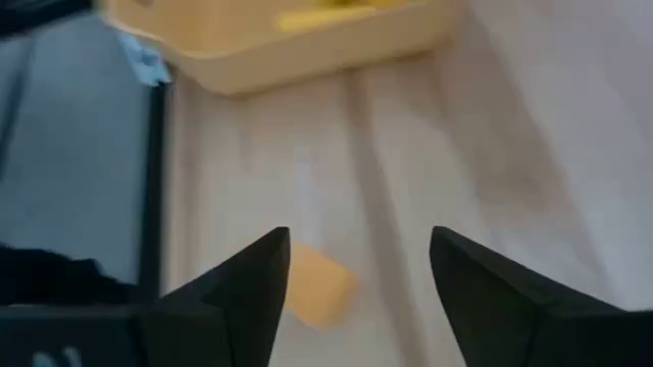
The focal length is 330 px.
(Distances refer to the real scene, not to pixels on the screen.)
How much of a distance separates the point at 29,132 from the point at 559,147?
387 millimetres

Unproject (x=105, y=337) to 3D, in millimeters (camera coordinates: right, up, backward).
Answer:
(-24, -16, -35)

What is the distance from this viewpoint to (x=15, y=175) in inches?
10.20

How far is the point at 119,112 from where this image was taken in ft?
0.836

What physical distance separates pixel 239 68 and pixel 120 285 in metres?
0.156

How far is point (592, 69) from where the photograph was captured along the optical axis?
0.184 metres

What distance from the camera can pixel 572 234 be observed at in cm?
16.1

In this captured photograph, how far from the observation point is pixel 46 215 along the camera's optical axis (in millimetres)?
239

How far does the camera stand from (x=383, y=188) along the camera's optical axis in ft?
0.621

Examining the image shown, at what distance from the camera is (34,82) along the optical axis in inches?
11.50

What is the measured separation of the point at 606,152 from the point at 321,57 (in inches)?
6.58

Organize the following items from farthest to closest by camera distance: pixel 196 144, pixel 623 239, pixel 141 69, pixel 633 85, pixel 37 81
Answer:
pixel 37 81 > pixel 141 69 > pixel 196 144 > pixel 633 85 > pixel 623 239

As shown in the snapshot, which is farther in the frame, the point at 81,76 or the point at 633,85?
the point at 81,76

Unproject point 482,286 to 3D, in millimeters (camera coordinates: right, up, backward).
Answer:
(35, -23, -75)

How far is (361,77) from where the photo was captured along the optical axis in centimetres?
21.6

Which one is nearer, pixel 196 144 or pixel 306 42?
pixel 306 42

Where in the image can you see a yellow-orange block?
(319,287)

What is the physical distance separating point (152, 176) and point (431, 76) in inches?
7.76
